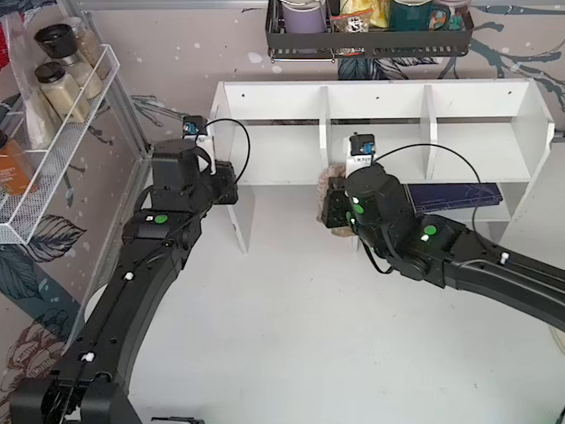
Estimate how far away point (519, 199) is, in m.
0.879
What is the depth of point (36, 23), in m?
0.855
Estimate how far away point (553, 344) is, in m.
0.879
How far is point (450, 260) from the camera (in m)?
0.540
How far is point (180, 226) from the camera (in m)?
0.571
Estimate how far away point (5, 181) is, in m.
0.686
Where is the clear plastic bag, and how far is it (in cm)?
(42, 124), 71.6 cm
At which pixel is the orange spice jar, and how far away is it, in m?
(9, 165), 0.674 m
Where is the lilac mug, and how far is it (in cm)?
(304, 5), 80.8 cm
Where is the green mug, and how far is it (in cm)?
(411, 5), 81.1 cm
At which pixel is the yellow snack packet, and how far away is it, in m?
(365, 3), 0.862 m
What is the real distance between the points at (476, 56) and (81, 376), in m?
1.020
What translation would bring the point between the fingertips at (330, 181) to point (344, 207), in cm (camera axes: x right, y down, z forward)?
2.3, 3.8, -10.3
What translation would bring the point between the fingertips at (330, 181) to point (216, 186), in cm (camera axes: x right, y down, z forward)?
-17.9, 0.7, -6.8
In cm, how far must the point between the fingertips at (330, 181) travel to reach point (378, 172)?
20.8
